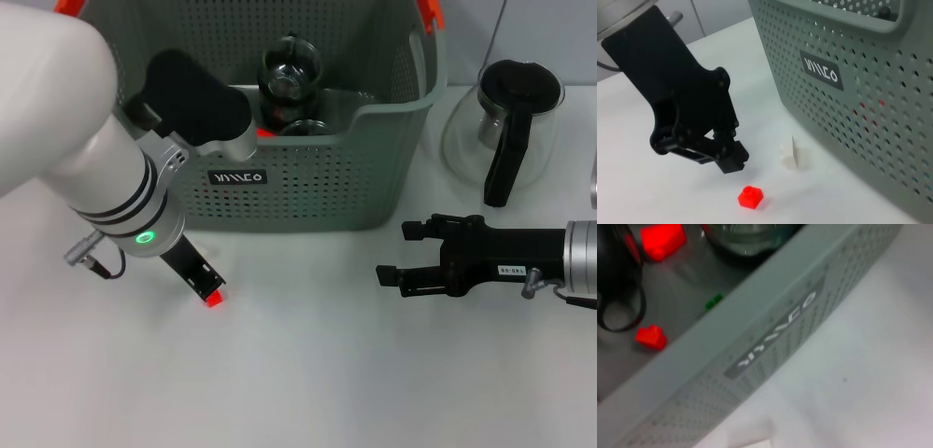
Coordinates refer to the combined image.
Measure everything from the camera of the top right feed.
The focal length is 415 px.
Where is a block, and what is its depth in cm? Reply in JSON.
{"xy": [749, 197], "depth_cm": 35.0}
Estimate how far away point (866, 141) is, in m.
0.297
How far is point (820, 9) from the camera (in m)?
0.261
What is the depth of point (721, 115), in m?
0.341
